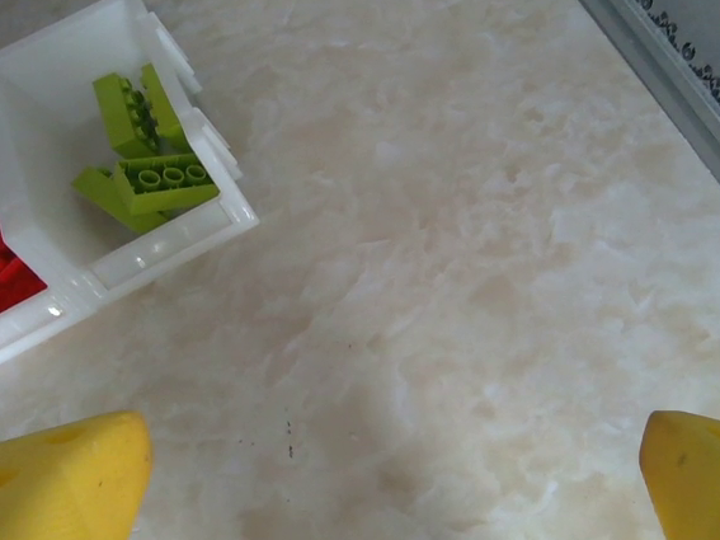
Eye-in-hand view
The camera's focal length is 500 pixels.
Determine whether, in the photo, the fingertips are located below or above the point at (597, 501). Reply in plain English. The fingertips appear above the point at (597, 501) in the photo.
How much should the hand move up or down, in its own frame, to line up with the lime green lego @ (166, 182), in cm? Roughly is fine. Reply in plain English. For the arm to point straight at the lime green lego @ (166, 182), its up/down shift in the end effector's frame is 3 cm down.
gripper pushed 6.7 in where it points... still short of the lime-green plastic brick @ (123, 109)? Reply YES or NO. YES
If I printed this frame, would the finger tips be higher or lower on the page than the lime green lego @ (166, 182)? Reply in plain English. In the frame, the finger tips appear lower than the lime green lego @ (166, 182).
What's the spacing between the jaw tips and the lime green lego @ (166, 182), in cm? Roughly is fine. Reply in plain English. The lime green lego @ (166, 182) is located 29 cm from the end effector's fingertips.
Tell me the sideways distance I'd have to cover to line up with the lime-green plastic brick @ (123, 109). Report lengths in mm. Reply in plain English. Laterally, the lime-green plastic brick @ (123, 109) lies away from the gripper tips by 196 mm to the left.
